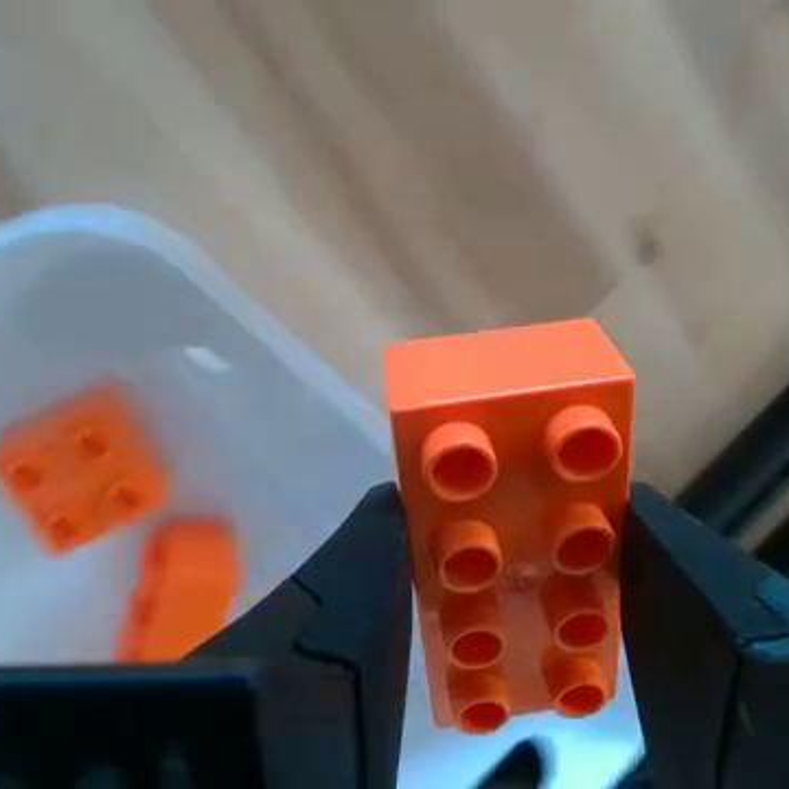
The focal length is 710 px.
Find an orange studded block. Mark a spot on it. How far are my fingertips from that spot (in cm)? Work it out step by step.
Where the fingertips would meet: pixel (507, 519), depth ~ 10.9 cm
Orange studded block: pixel (71, 459), depth ~ 18.3 cm
Forward = object depth - fingertip depth = 18.3 - 10.9 = 7.4 cm
Right of the fingertips ~ -10.5 cm
Down from the fingertips ~ -0.3 cm
Straight-line distance = sqrt(forward**2 + right**2 + down**2) = sqrt(7.4**2 + (-10.5)**2 + (-0.3)**2) = 12.8 cm
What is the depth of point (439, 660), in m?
0.106
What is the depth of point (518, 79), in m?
0.208
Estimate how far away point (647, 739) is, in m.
0.077
